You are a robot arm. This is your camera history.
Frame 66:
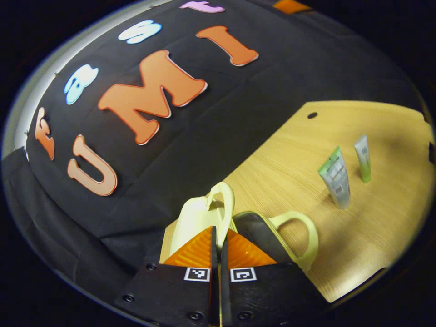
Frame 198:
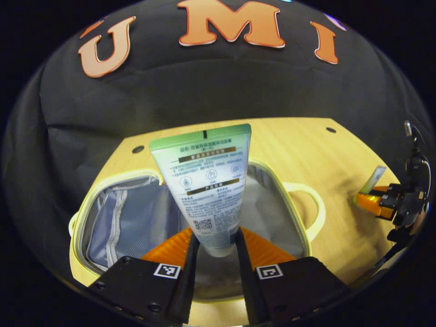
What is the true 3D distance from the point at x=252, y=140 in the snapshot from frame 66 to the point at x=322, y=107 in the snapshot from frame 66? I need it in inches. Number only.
16.7
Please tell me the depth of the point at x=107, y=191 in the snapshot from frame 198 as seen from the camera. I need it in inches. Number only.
12.1
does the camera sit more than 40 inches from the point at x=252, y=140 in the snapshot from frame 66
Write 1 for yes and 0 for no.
0
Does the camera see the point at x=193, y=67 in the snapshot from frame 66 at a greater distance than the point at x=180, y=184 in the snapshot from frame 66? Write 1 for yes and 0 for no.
0
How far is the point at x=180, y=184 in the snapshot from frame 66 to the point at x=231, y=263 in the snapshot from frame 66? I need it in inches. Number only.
24.5
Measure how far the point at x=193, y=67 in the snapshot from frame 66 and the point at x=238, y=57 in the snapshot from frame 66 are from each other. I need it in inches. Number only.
8.1
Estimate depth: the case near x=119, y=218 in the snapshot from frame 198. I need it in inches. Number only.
10.1
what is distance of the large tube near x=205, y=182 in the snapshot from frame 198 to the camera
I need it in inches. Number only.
3.0
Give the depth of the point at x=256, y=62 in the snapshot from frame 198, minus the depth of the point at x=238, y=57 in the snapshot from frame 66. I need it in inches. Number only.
-2.8
